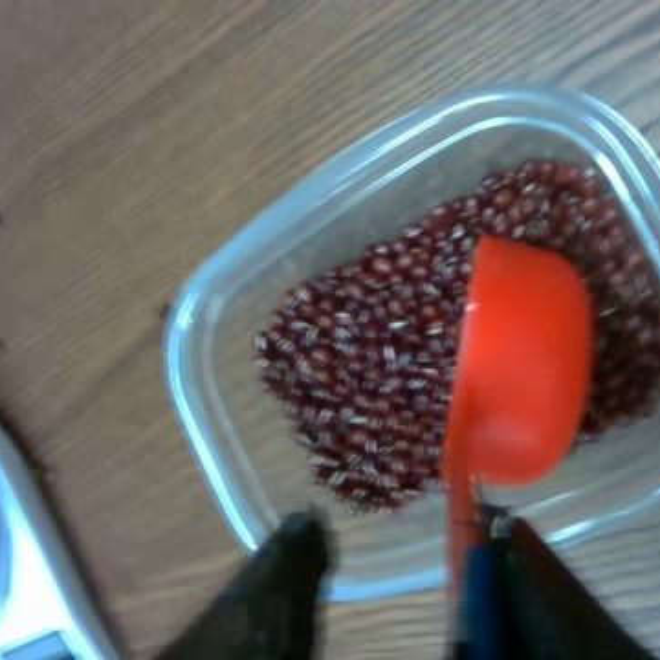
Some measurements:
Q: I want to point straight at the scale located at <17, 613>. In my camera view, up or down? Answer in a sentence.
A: For the jaws to point directly at the scale located at <17, 613>, the camera frame direction is down.
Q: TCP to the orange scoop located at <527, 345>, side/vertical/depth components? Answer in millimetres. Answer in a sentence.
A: I can touch the orange scoop located at <527, 345> with my fingertips by moving 24 millimetres to the right, 13 millimetres up and 46 millimetres forward.
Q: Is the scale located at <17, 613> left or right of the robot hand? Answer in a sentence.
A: From the hand's current position, the scale located at <17, 613> is to the left.
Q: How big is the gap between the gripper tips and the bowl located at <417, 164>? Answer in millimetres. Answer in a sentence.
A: The gap between the jaw tips and the bowl located at <417, 164> is about 104 millimetres.
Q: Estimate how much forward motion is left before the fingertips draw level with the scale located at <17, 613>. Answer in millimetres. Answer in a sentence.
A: The approach depth from the fingertips to the scale located at <17, 613> is about 155 millimetres.
